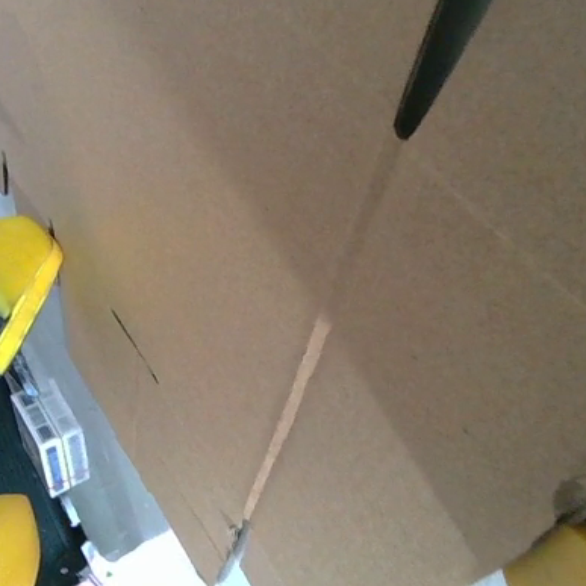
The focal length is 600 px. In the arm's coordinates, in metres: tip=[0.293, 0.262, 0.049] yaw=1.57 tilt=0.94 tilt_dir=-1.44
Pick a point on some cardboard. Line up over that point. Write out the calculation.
Cardboard: pixel (389, 352)
Spot straight below the gripper: (393, 443)
Error right in the image ~ -0.003 m
Error up in the image ~ 0.019 m
Image right, in the arm's axes = (cos(yaw), sin(yaw)) = (cos(1.57), sin(1.57)) = (0.001, 1.000)
Image up, in the arm's axes = (-sin(yaw), cos(yaw)) = (-1.000, 0.001)
Move = error right * image right + error up * image up = -0.003 * (0.001, 1.000) + 0.019 * (-1.000, 0.001) = (-0.019, -0.003) m
Goal = tip + move = (0.293, 0.262) + (-0.019, -0.003) = (0.274, 0.259) m
Length of the move = sqrt((-0.019)**2 + (-0.003)**2) = 0.019 m
Lined up already (within 0.02 m)? 0.019 < 0.02, so yes
